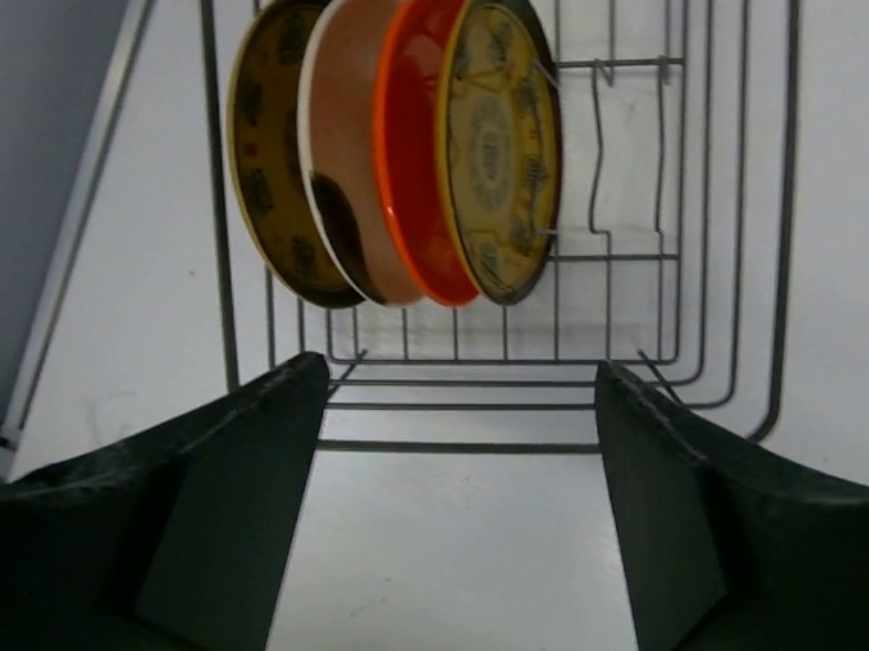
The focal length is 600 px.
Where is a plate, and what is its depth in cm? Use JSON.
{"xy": [262, 147], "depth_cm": 25.9}
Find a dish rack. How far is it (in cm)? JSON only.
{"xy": [659, 256], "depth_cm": 36.4}
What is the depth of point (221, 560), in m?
0.094
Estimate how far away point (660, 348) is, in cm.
37.3
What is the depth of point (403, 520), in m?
0.398
